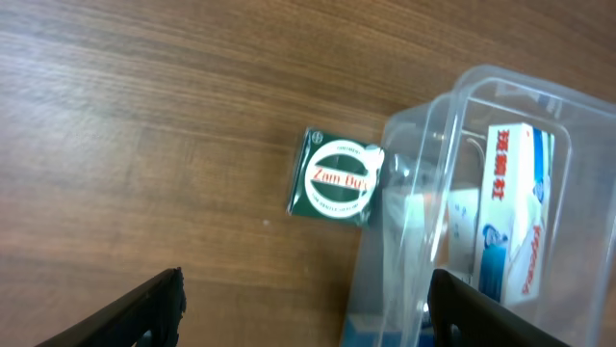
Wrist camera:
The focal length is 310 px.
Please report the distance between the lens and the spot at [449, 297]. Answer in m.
0.082m
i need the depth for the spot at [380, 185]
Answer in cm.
25.1cm
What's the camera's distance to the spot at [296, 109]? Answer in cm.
24.6cm
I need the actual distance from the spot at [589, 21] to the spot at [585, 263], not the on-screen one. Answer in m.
0.233m
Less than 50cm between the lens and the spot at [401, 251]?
yes
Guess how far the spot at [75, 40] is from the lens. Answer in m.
0.210m
